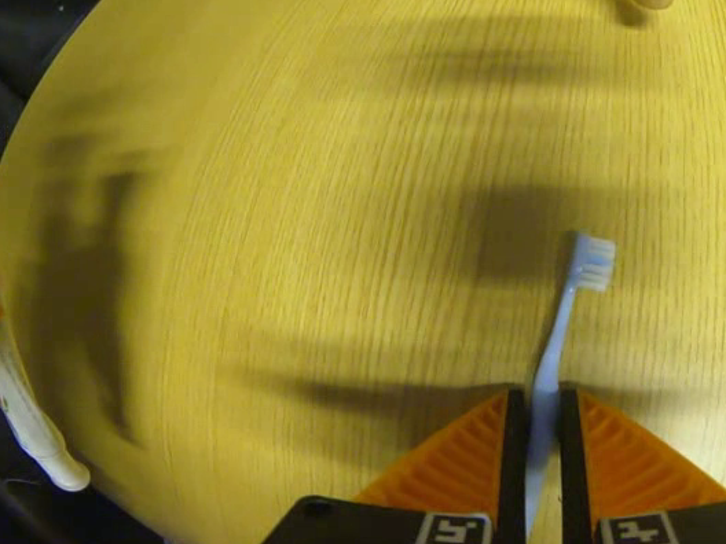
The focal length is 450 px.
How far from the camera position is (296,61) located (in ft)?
0.731

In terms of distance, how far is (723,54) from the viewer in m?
0.124

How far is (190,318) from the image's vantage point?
0.691 feet

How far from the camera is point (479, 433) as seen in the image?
0.387ft

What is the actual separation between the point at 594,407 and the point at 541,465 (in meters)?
0.032

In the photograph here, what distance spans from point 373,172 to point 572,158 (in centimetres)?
8.3

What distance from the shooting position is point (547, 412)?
5.15 inches

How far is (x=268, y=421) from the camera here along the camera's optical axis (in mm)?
182

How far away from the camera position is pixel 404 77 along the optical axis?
7.43 inches

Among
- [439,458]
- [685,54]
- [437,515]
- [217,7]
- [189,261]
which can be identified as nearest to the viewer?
[437,515]

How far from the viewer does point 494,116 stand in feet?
0.542

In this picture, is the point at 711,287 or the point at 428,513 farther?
the point at 711,287

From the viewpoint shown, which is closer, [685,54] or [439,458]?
[439,458]

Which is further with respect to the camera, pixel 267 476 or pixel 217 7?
pixel 217 7

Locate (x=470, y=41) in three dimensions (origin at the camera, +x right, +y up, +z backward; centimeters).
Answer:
(4.4, 12.4, -17.9)

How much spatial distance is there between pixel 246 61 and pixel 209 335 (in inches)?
7.02

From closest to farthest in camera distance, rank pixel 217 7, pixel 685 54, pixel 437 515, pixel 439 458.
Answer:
1. pixel 437 515
2. pixel 439 458
3. pixel 685 54
4. pixel 217 7

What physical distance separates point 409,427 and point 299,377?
0.165ft

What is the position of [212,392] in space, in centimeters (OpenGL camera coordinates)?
(-7.7, -6.5, -19.8)

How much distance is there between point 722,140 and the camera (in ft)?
0.399

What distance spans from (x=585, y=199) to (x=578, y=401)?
0.083m

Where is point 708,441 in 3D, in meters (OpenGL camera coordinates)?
(0.109, -0.075, -0.108)

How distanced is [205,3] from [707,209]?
1.276ft
